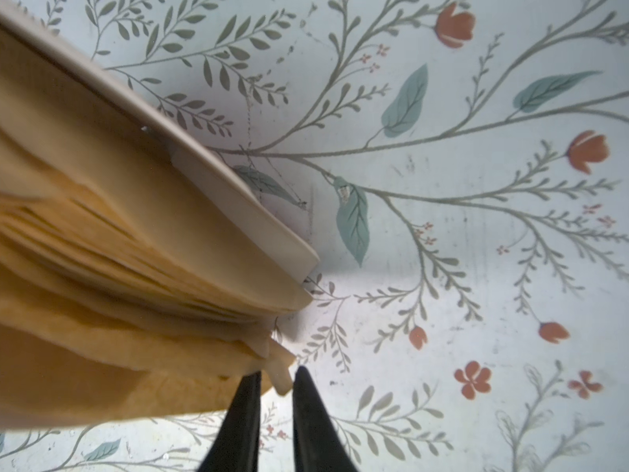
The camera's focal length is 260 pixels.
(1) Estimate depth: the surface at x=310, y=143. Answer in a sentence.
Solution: The surface at x=310, y=143 has a depth from the camera of 128 millimeters.
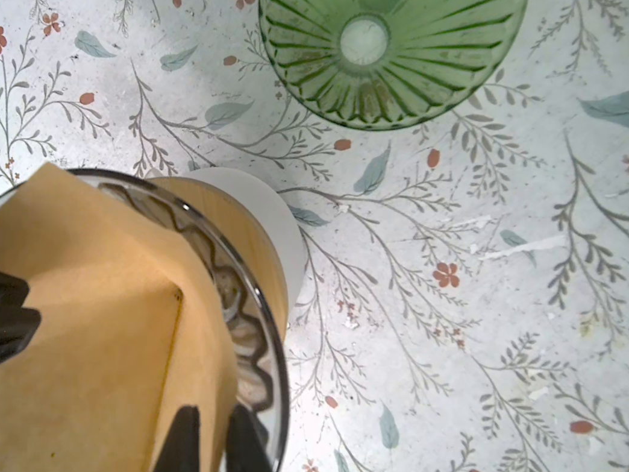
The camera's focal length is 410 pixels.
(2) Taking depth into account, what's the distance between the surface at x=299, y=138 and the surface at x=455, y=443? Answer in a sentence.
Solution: As the crow flies, the surface at x=299, y=138 to the surface at x=455, y=443 is 191 millimeters.
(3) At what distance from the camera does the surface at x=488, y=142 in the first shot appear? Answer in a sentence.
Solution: The picture puts the surface at x=488, y=142 in the first shot at a depth of 128 millimeters.
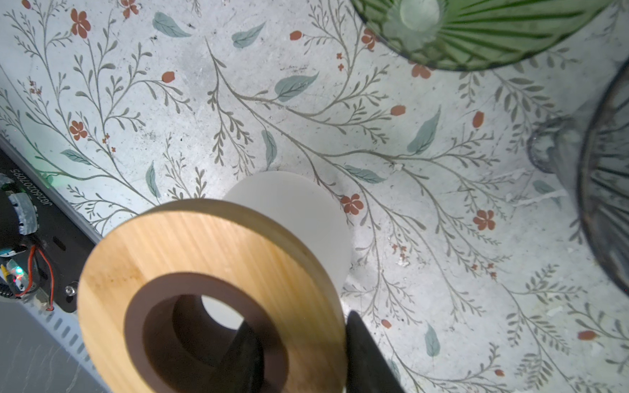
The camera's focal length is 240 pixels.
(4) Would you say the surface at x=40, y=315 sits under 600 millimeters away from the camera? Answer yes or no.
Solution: Yes
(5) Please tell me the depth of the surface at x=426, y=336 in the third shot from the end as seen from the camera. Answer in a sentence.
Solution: The z-distance from the camera to the surface at x=426, y=336 in the third shot from the end is 138 millimeters.
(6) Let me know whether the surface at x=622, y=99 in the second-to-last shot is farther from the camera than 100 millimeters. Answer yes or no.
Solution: Yes
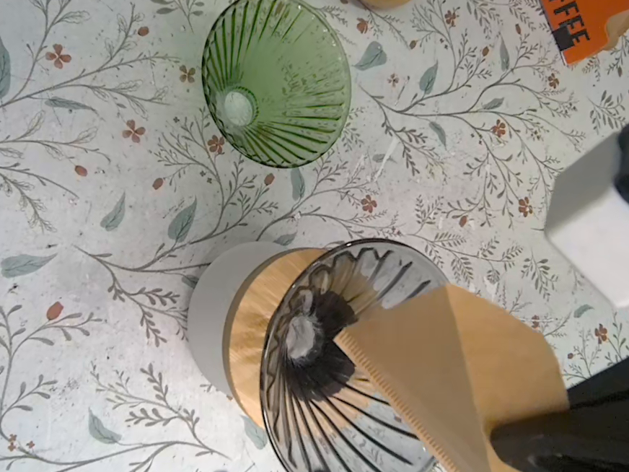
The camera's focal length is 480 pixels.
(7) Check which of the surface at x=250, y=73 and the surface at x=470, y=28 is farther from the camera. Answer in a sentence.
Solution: Out of the surface at x=250, y=73 and the surface at x=470, y=28, the one further from the camera is the surface at x=470, y=28.
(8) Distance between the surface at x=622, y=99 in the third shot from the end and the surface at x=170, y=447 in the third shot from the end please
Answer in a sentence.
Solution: The straight-line distance between the surface at x=622, y=99 in the third shot from the end and the surface at x=170, y=447 in the third shot from the end is 264 millimeters.
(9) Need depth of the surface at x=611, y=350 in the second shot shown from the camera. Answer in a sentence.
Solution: In camera coordinates, the surface at x=611, y=350 in the second shot shown has a depth of 265 millimeters.
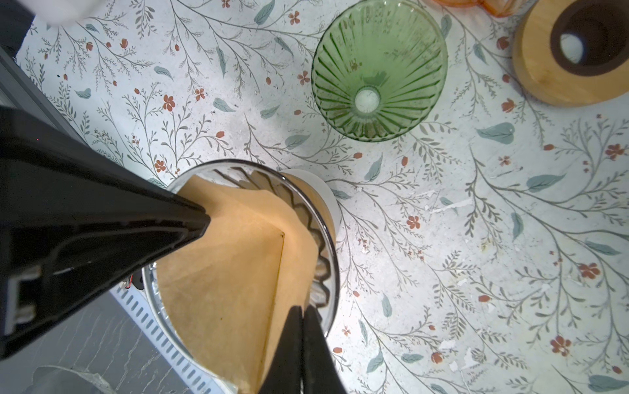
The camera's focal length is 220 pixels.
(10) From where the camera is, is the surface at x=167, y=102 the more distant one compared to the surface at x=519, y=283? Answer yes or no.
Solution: Yes
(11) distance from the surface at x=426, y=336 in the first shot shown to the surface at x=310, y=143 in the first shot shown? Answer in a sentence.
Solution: The surface at x=426, y=336 in the first shot shown and the surface at x=310, y=143 in the first shot shown are 104 millimeters apart.
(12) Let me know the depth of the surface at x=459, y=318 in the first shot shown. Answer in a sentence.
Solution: The surface at x=459, y=318 in the first shot shown has a depth from the camera of 137 millimeters.
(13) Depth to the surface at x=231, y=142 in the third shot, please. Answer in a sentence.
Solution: The depth at the surface at x=231, y=142 in the third shot is 179 millimeters.
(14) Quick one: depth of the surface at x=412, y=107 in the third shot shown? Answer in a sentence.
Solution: Along the camera's viewing axis, the surface at x=412, y=107 in the third shot shown is 158 millimeters out.
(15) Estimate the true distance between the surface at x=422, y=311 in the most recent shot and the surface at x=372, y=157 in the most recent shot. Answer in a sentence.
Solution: Measured in 3D, the distance from the surface at x=422, y=311 in the most recent shot to the surface at x=372, y=157 in the most recent shot is 169 millimeters.
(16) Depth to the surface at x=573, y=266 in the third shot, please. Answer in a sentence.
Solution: The surface at x=573, y=266 in the third shot is at a depth of 167 millimeters.
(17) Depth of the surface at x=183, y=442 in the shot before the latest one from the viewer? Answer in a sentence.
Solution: The z-distance from the camera to the surface at x=183, y=442 in the shot before the latest one is 333 millimeters.
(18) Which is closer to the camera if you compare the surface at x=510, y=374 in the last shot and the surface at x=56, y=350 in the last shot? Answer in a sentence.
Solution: From the camera's viewpoint, the closer of the surface at x=510, y=374 in the last shot and the surface at x=56, y=350 in the last shot is the surface at x=510, y=374 in the last shot.
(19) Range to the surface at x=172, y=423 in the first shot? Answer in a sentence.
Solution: The distance from the camera to the surface at x=172, y=423 in the first shot comes out to 145 millimeters.
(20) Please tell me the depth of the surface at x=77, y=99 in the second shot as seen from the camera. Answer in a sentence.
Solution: From where the picture was taken, the surface at x=77, y=99 in the second shot is about 240 millimeters away.
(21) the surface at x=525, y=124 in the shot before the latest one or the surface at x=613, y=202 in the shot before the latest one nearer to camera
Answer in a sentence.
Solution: Of the surface at x=525, y=124 in the shot before the latest one and the surface at x=613, y=202 in the shot before the latest one, the shallower in depth is the surface at x=613, y=202 in the shot before the latest one.
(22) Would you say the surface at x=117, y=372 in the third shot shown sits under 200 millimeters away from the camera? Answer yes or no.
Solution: Yes
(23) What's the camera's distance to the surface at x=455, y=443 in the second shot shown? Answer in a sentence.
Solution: The camera sees the surface at x=455, y=443 in the second shot shown at a depth of 276 millimeters.
